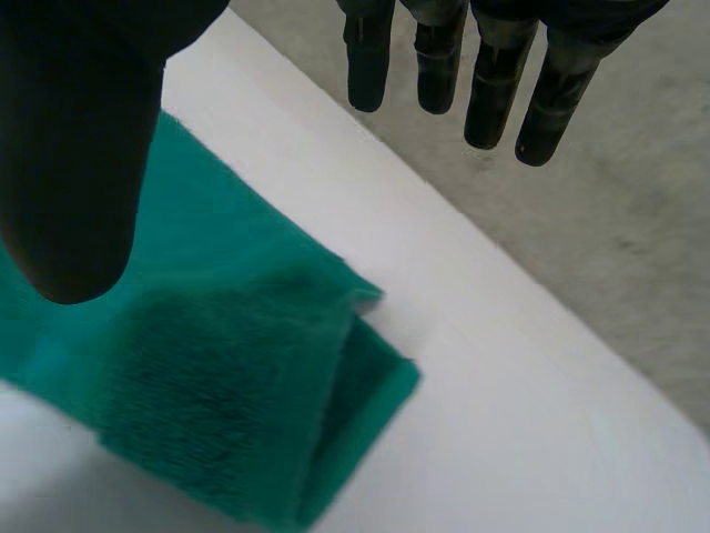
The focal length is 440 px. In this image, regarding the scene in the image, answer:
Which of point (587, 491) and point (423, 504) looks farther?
point (587, 491)

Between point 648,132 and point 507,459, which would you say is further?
point 648,132

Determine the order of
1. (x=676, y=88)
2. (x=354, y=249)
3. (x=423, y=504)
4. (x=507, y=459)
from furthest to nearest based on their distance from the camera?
(x=676, y=88) → (x=354, y=249) → (x=507, y=459) → (x=423, y=504)

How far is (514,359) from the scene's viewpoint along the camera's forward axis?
1.241 feet

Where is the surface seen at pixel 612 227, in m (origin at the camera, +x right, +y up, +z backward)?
(0.321, 0.044, -0.532)

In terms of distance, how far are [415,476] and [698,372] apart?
49.4cm

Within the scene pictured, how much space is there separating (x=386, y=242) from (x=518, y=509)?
234 mm

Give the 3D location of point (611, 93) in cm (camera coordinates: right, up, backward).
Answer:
(30.2, 19.6, -50.2)

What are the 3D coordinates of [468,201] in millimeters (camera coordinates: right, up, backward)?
(164, 86, -611)

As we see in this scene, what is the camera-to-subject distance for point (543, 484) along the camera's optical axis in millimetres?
274

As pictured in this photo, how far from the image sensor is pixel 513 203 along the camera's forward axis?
583 mm

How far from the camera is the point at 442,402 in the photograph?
0.276m

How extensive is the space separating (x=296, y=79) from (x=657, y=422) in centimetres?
62.6

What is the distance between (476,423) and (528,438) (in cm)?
5.2

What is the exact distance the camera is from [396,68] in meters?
0.614

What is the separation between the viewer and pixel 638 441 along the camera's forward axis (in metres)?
0.404

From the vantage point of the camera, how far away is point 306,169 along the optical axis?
428 millimetres

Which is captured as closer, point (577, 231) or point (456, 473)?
point (456, 473)

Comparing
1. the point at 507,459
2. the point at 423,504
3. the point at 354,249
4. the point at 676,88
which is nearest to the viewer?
the point at 423,504

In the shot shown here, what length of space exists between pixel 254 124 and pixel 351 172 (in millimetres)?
115

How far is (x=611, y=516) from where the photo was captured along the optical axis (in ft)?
0.958

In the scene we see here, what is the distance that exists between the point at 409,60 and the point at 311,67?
0.163 meters

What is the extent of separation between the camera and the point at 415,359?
29.4 cm
